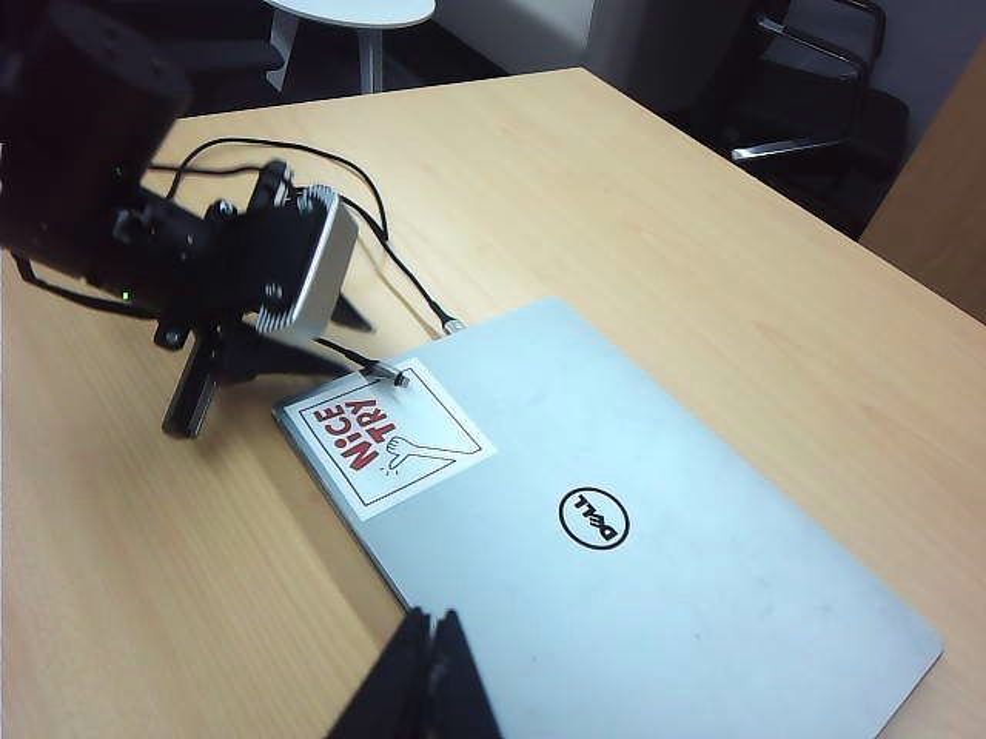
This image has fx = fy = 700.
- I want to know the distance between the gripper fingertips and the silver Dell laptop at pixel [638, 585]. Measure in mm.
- 290 millimetres
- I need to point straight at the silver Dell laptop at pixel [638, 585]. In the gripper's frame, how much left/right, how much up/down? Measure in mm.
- 76 millimetres right / 205 millimetres down
